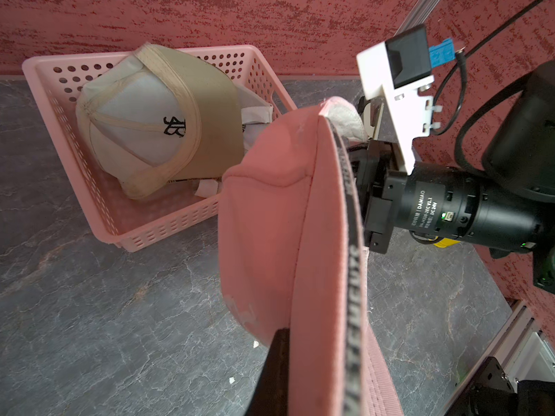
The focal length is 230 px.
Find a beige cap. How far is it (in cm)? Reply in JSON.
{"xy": [158, 113], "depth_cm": 38.5}
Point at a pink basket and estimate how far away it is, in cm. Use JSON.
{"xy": [126, 223], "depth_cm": 33.1}
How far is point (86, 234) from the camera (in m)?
0.31
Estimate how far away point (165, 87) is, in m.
0.36
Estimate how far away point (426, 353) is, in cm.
43.8
